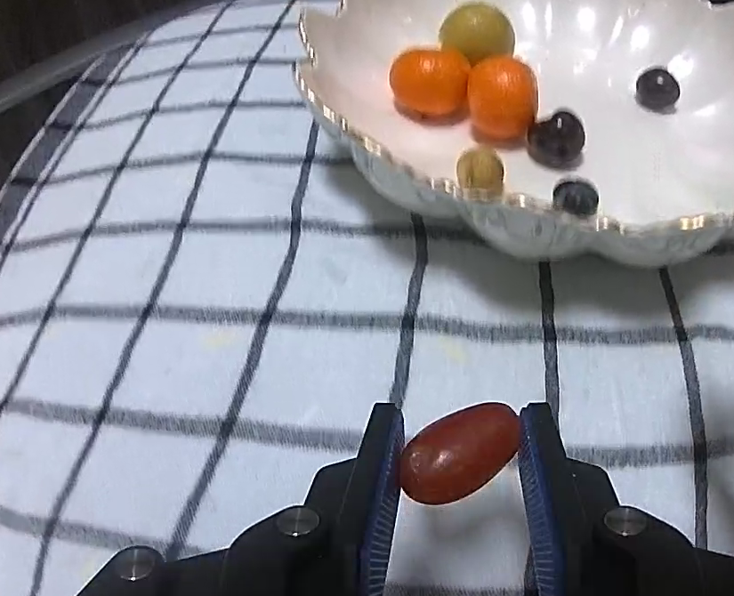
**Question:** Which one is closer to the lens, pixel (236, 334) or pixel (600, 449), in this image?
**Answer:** Going with pixel (600, 449).

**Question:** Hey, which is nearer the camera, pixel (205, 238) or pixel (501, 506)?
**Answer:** It looks like pixel (501, 506) is nearer.

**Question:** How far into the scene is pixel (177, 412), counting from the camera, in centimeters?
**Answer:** I'd say 21.3 centimeters.

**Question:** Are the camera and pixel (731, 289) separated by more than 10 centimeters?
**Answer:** Yes

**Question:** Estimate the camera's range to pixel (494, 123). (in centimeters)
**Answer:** 26.3 centimeters.

